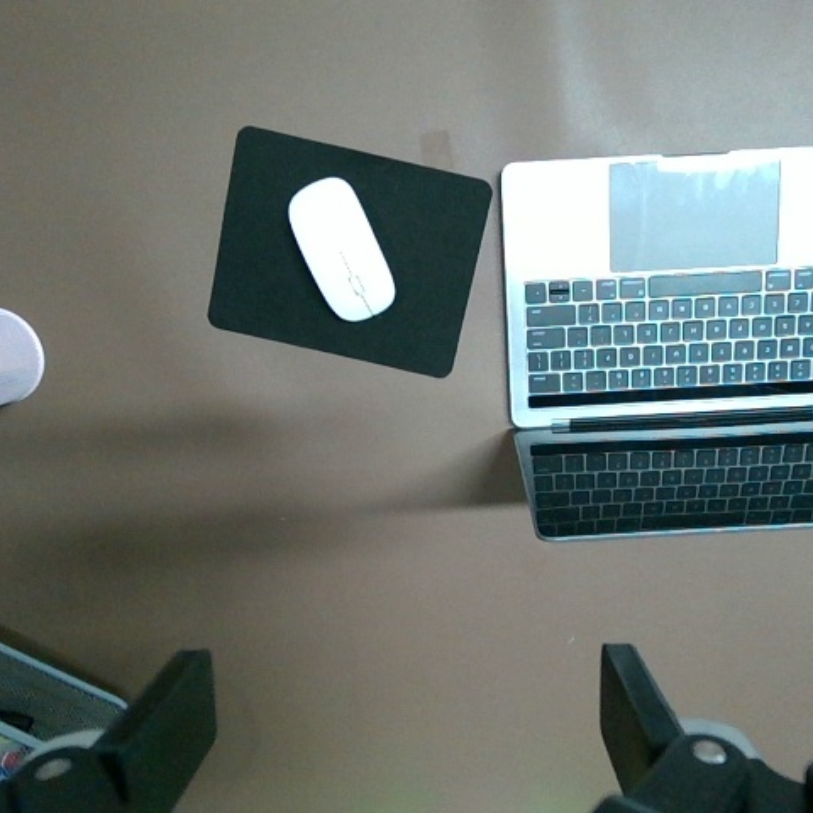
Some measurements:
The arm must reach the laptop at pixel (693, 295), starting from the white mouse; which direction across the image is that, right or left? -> right
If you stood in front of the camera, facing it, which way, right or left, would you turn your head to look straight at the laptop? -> left
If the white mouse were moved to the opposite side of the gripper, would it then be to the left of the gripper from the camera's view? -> no
